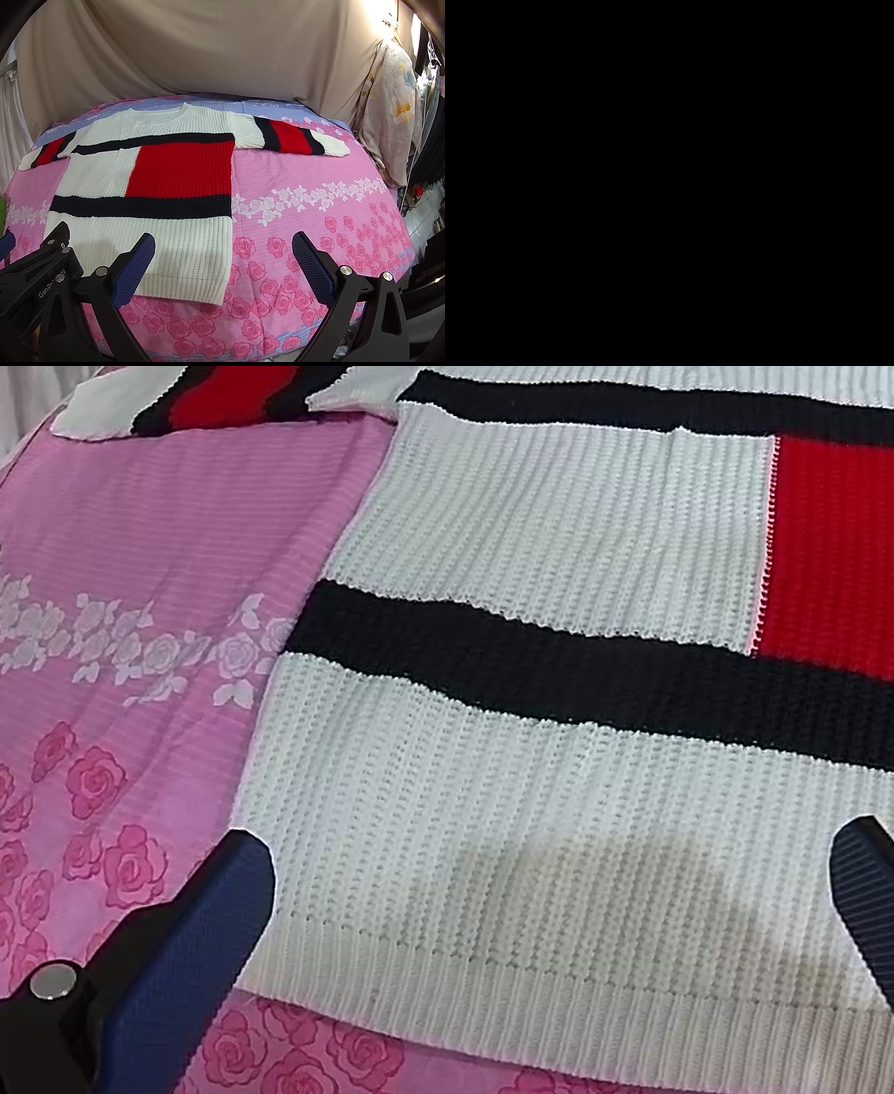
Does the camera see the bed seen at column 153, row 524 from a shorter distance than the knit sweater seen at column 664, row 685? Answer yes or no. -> No
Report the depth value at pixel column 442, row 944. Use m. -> Approximately 0.257 m
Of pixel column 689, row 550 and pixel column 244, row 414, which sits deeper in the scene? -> Pixel column 244, row 414
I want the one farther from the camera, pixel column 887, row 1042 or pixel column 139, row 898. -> Pixel column 139, row 898
